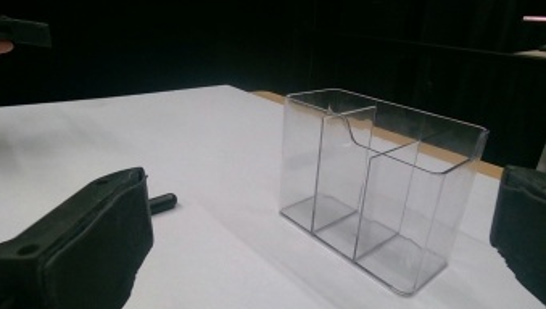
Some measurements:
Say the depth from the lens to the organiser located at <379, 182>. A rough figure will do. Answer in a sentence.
I'd estimate 21 cm.
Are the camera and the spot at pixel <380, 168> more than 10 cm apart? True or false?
True
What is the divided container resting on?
It is resting on a white tabletop.
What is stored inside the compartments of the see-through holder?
Nothing is stored in them; the compartments of the see-through holder are empty.
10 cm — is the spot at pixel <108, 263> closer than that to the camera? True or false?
True
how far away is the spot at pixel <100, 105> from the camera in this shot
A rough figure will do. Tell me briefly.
56 cm, roughly.
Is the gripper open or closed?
It is open.
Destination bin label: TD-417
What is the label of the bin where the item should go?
The item should go in the bin labelled TD-417.
